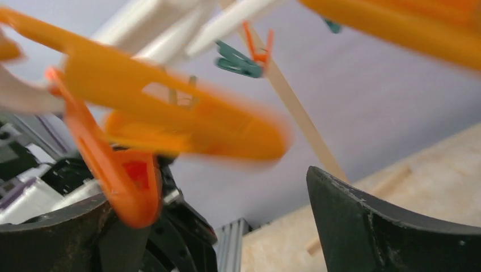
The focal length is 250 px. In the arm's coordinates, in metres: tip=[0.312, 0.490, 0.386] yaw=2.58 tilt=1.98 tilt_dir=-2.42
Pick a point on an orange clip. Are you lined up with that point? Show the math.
Orange clip: pixel (170, 122)
Going straight down, the gripper lands: below the picture
Error right in the picture ≈ 0.004 m
Error up in the picture ≈ -0.041 m, ignoring height (the point only appears above the landing spot because of the viewpoint)
Picture right, in the arm's axes = (cos(yaw), sin(yaw)) = (cos(2.58), sin(2.58)) = (-0.846, 0.533)
Picture up, in the arm's axes = (-sin(yaw), cos(yaw)) = (-0.533, -0.846)
Move = error right × picture right + error up × picture up = 0.004 × (-0.846, 0.533) + (-0.041) × (-0.533, -0.846) = (0.018, 0.037) m
Target = tip + move = (0.312, 0.490) + (0.018, 0.037) = (0.330, 0.527) m
Distance to move = √(0.018² + 0.037²) = 0.041 m
Lined up (within 0.02 m)? 0.041 ≥ 0.02, so no
